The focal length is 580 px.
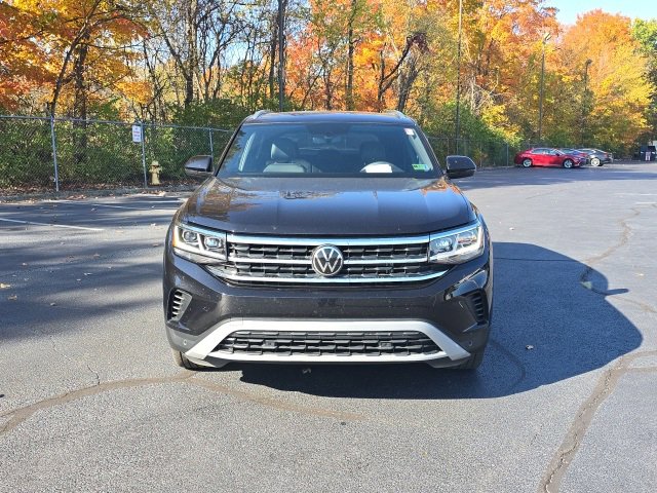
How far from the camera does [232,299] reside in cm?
308

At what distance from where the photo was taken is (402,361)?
10.2ft

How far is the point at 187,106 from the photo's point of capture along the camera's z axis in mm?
22922

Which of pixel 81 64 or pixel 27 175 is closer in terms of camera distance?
pixel 27 175

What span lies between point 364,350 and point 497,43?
53395 mm

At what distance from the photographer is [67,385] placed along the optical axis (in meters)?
3.60

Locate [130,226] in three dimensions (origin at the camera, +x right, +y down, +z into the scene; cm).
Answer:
(-356, -36, 1043)

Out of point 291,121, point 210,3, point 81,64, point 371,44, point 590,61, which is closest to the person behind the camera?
point 291,121

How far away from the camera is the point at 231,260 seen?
10.4 feet

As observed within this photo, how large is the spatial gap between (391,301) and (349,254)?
0.33 metres

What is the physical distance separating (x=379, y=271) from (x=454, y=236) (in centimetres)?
50

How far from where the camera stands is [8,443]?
291 cm

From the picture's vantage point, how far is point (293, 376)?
3779 mm

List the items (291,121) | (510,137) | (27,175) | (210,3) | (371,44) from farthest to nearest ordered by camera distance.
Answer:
(510,137) > (371,44) > (210,3) > (27,175) > (291,121)

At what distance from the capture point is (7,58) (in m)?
17.4

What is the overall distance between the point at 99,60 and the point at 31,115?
16.0 feet

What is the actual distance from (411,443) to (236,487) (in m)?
0.93

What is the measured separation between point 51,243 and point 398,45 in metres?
31.2

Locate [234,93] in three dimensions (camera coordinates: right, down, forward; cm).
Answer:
(-434, -704, 2677)

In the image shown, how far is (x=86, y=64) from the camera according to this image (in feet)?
68.4

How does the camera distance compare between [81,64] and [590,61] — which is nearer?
[81,64]

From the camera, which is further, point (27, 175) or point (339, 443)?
point (27, 175)

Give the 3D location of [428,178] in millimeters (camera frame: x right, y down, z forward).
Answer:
(747, -509, 4324)
